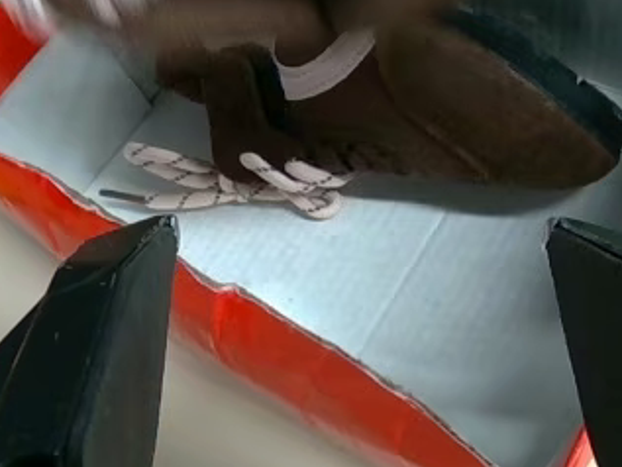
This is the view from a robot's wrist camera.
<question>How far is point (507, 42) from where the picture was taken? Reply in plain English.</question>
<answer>About 20.7 cm.</answer>
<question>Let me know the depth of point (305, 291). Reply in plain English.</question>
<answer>Somewhere near 24.8 cm.</answer>
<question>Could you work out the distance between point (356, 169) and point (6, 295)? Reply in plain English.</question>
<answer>Around 13.2 cm, point to point.</answer>
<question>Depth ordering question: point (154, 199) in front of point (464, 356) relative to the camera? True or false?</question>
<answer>false</answer>
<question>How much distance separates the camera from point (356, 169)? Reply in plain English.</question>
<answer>Somewhere near 25.2 cm.</answer>
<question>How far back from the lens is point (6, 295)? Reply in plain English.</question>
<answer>The camera is 27.6 cm from point (6, 295).</answer>
